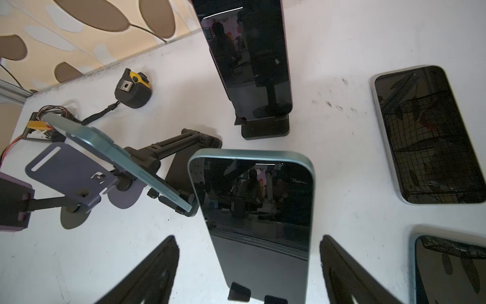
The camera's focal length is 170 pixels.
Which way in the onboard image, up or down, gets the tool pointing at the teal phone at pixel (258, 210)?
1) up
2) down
1)
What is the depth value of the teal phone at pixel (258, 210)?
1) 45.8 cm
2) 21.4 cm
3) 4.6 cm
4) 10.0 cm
4)
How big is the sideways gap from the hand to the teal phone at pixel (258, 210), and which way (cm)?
Right by 0.7 cm.
